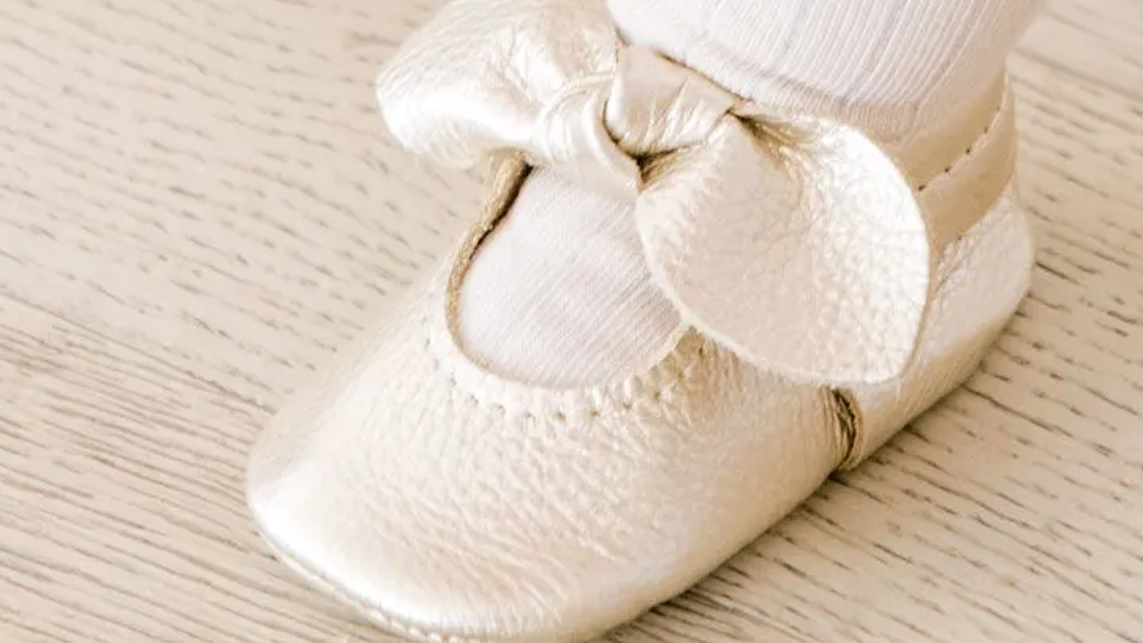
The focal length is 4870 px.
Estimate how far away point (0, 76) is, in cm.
77.2
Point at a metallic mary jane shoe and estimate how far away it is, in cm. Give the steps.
Location: (675, 436)
Endpoints: (283, 556), (1009, 101)
Apparent span = √((1009 - 283)² + (556 - 101)²) = 857 px
Real span ≈ 11.9 cm
Distance = focal length · real span / apparent span = 4870 · 11.9 / 857 = 67.6 cm
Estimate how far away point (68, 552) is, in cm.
69.7
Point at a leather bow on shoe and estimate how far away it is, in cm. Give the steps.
Location: (690, 177)
Endpoints: (429, 26), (922, 319)
Apparent span = √((922 - 429)² + (319 - 26)²) = 573 px
Real span ≈ 7.8 cm
Distance = focal length · real span / apparent span = 4870 · 7.8 / 573 = 66.3 cm
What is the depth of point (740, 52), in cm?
66.4
